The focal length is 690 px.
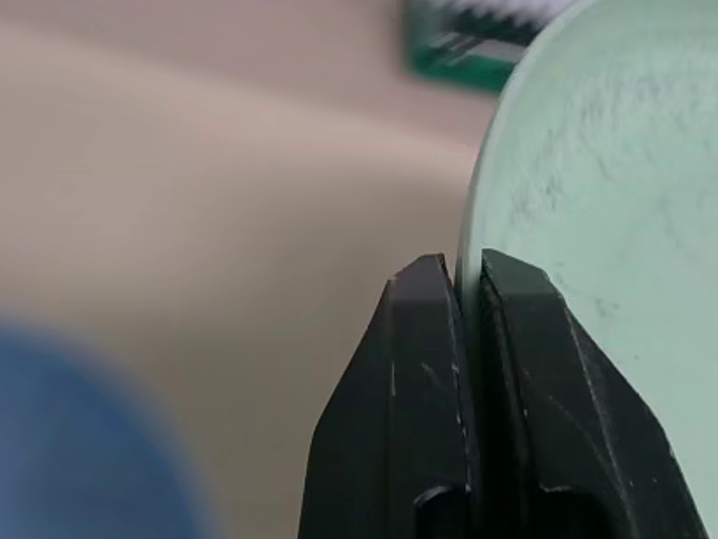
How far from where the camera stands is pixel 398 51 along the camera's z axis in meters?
0.477

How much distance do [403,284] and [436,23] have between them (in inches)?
17.43

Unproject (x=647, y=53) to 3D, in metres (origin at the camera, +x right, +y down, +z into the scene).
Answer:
(0.064, -0.048, 0.148)

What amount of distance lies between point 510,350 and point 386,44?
1.454 ft

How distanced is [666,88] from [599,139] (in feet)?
0.089

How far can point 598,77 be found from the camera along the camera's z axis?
14.1cm

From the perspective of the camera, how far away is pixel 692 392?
127 mm

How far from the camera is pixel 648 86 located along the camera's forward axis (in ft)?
0.488

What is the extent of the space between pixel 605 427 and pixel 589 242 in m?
0.073

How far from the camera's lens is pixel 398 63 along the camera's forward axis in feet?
1.525

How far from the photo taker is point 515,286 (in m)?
0.083

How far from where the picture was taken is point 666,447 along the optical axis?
0.210 ft

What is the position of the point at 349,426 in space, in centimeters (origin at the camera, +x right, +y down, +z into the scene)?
(-0.1, 1.5, 6.6)

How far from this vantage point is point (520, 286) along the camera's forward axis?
0.083 m

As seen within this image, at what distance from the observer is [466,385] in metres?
0.069

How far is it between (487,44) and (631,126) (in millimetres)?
357

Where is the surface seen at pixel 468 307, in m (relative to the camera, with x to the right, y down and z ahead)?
(0.014, 0.005, 0.087)
